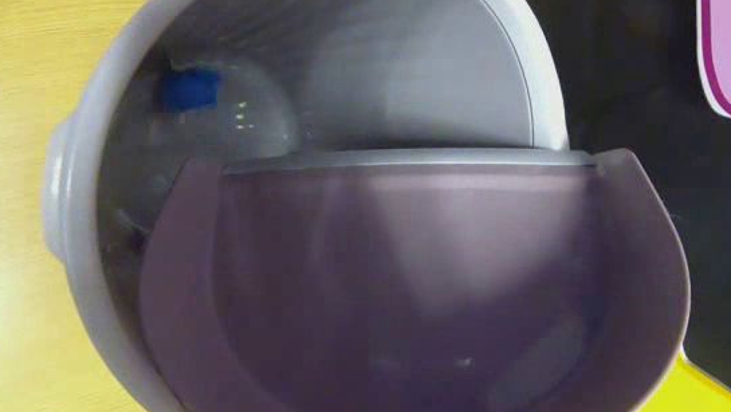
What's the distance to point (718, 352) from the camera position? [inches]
8.9 inches, roughly.

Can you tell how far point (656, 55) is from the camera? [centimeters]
About 26.4 centimeters.

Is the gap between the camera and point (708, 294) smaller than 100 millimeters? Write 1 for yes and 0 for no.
0

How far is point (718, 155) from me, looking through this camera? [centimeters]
The depth is 23.0 centimeters.

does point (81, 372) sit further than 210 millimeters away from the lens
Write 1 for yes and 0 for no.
1

